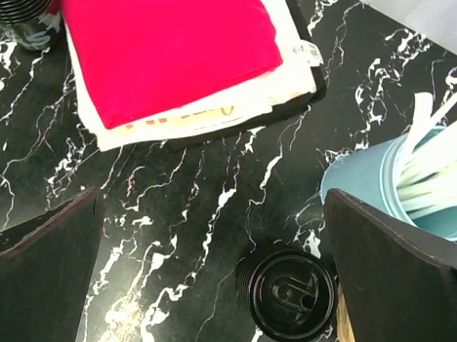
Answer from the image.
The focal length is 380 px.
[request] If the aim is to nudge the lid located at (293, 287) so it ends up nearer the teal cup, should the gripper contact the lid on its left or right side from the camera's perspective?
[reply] left
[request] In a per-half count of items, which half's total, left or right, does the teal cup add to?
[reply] right
